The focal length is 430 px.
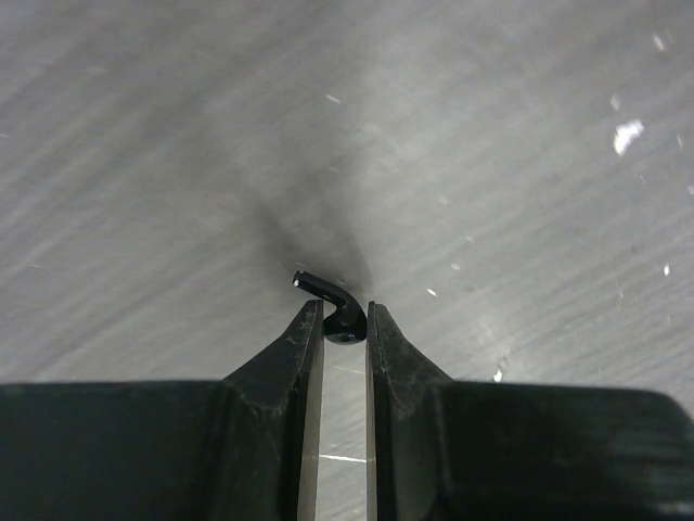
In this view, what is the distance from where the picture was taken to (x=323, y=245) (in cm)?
14.6

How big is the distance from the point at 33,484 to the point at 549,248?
0.525 ft

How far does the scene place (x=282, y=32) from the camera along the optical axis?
0.114 m

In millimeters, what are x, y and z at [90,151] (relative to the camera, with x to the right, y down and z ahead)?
(-76, -33, 124)

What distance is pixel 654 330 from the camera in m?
0.180

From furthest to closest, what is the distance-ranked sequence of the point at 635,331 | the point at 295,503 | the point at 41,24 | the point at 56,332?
the point at 635,331 → the point at 56,332 → the point at 41,24 → the point at 295,503

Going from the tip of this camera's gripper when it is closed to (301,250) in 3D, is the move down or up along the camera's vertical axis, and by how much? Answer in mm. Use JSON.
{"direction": "up", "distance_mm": 21}

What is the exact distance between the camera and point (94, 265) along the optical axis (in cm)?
14.2

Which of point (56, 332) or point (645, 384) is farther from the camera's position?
point (645, 384)

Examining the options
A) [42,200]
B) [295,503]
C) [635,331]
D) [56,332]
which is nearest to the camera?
[295,503]

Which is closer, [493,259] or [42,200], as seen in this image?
[42,200]

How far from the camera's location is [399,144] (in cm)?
13.2

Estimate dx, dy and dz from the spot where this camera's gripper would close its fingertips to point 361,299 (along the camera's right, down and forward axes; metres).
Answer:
(0.008, -0.003, 0.009)

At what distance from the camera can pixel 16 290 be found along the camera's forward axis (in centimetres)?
14.3

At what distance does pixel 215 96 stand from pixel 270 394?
0.292 feet

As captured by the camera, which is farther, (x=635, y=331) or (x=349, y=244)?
(x=635, y=331)

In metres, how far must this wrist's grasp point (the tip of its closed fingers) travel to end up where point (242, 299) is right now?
0.036

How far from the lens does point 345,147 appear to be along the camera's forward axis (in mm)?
131

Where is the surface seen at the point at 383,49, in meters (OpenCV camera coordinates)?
(0.010, -0.060, 0.119)

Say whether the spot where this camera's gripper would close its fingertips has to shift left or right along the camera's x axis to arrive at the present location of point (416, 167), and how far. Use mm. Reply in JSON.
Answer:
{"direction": "right", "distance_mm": 25}

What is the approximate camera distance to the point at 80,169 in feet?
0.415

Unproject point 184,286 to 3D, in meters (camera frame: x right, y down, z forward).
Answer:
(-0.057, 0.008, 0.148)

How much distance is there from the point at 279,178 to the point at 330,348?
71 mm

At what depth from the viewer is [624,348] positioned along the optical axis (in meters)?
0.184

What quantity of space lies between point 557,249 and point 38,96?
0.173 m

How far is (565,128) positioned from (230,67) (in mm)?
104

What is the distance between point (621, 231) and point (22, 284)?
0.213 m
